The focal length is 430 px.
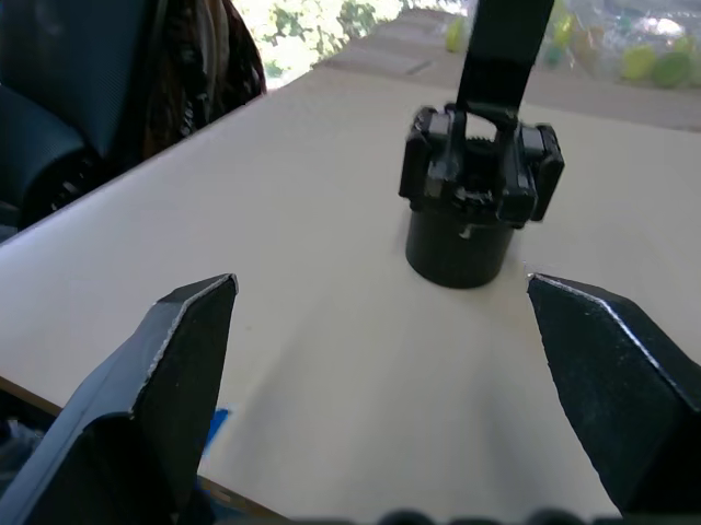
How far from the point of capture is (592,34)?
44.7 cm

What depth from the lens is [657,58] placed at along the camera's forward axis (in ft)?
1.424

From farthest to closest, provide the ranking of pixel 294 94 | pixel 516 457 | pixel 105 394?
1. pixel 294 94
2. pixel 516 457
3. pixel 105 394

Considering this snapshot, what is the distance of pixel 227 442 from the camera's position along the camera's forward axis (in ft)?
0.441

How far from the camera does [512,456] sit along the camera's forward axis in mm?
127

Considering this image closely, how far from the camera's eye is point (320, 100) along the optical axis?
0.388m

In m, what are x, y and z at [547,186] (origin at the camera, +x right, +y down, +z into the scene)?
(0.078, -0.029, 0.169)

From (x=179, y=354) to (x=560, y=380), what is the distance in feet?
0.241

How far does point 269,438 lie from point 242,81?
0.751 meters

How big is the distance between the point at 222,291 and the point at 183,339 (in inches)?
0.88

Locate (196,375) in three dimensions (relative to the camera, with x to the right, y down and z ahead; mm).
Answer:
(-27, 21, 76)

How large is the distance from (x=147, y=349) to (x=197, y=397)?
0.015 metres

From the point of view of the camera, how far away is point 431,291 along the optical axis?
0.631ft

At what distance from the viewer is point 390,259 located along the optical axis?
0.683 ft

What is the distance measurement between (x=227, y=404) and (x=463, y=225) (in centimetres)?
11.4

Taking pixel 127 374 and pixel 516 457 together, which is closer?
pixel 127 374

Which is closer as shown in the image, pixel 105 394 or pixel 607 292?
pixel 105 394

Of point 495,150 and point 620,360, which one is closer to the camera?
point 620,360

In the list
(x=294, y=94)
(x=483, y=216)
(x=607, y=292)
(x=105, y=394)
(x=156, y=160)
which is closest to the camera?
(x=105, y=394)

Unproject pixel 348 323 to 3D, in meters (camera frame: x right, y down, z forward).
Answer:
(0.000, 0.026, 0.176)

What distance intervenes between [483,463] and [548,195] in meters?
0.105

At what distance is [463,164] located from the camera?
0.587 ft

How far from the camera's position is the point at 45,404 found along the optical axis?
0.487ft
